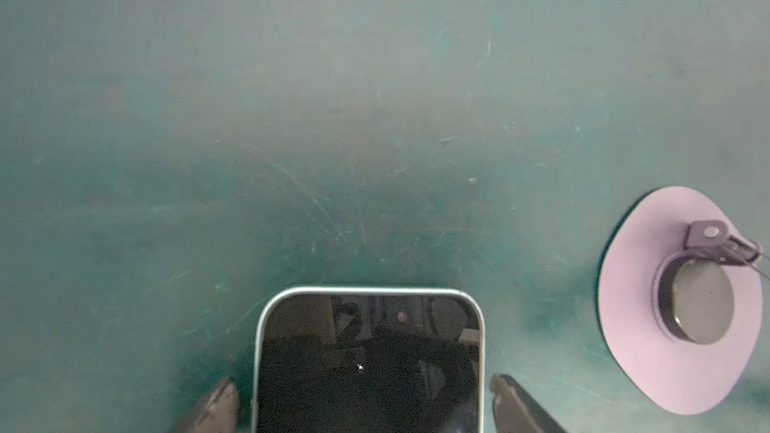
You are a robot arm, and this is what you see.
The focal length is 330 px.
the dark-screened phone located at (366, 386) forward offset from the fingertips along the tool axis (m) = 0.008
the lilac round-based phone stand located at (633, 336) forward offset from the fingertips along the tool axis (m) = 0.033
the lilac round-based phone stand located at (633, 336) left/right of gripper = right
